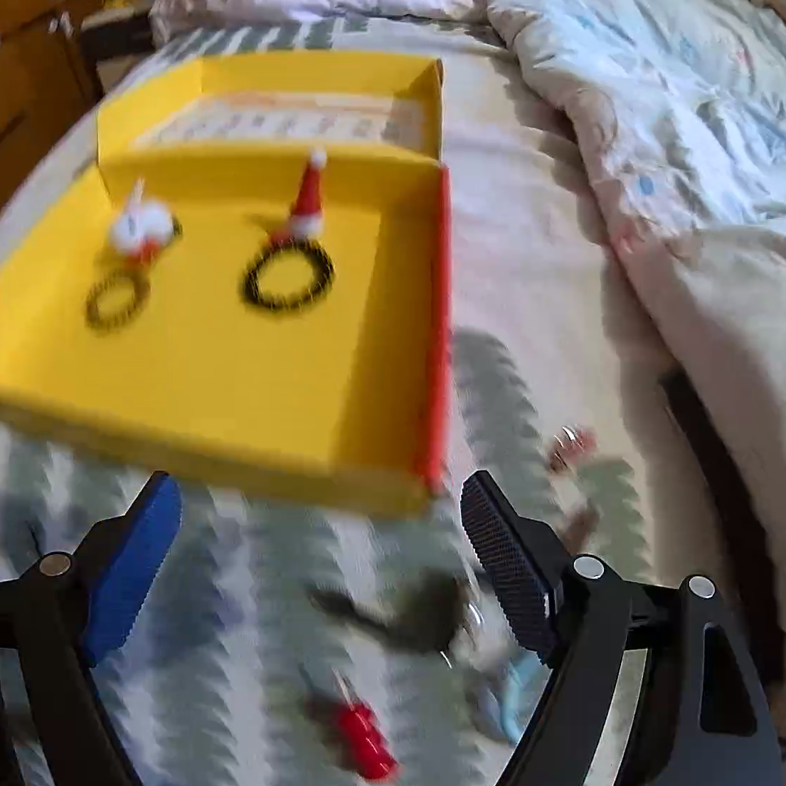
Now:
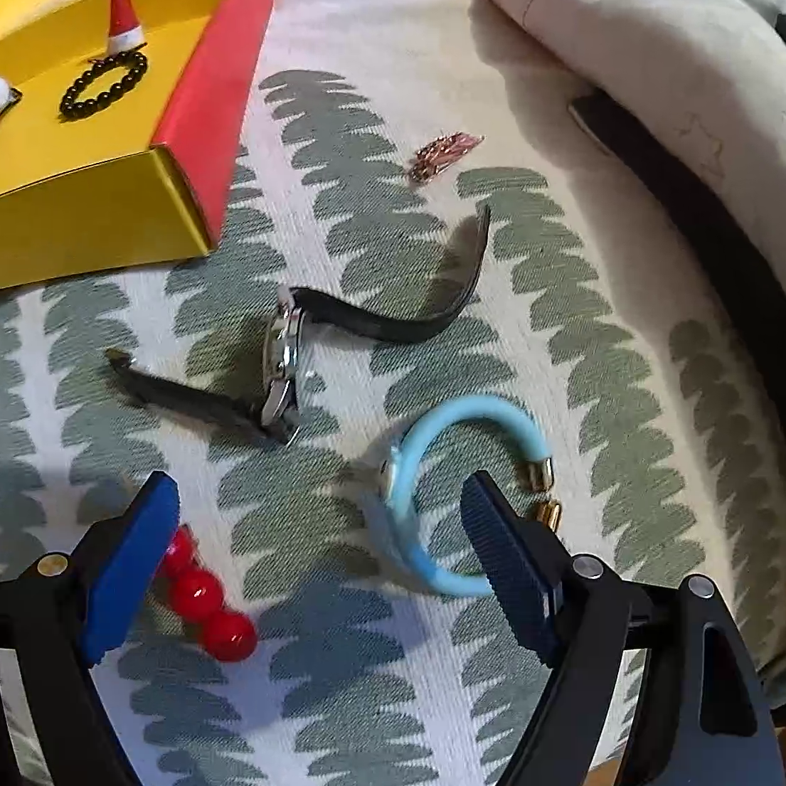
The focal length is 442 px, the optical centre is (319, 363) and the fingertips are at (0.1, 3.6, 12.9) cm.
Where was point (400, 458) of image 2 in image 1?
[514, 670]
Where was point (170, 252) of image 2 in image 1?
[378, 509]
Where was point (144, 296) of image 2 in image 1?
[350, 536]
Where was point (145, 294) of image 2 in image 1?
[350, 535]
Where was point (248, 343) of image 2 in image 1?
[427, 596]
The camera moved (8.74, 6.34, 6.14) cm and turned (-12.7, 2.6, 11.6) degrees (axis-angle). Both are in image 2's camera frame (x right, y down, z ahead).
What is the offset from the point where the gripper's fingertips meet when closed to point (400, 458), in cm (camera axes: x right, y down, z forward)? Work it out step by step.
Same point in image 1: (514, 670)
Lens distortion: too large to triangulate
Estimated depth ≈ 12.4 cm
Right of the camera = (x − centre x) × depth ÷ focal length = (400 − 319) × 12.4 ÷ 442 = 2.3 cm
Down from the camera = (y − centre y) × depth ÷ focal length = (458 − 363) × 12.4 ÷ 442 = 2.7 cm
Offset = (right, down, depth) − fingertips = (2.3, 2.7, 12.4) − (0.1, 3.6, 12.9) = (2.2, -0.9, -0.5) cm
Would the fingertips close on that exact spot? maybe
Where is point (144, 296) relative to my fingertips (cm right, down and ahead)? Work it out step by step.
Same point in image 1: (350, 536)
Lens distortion: too large to triangulate
Estimated depth ≈ 16.3 cm
Right of the camera ≈ -6.9 cm
Down from the camera ≈ -2.7 cm
Offset = (right, down, depth) − fingertips = (-6.9, -2.7, 16.3) − (0.1, 3.6, 12.9) = (-7.0, -6.3, 3.4) cm
Would the fingertips close on that exact spot? no
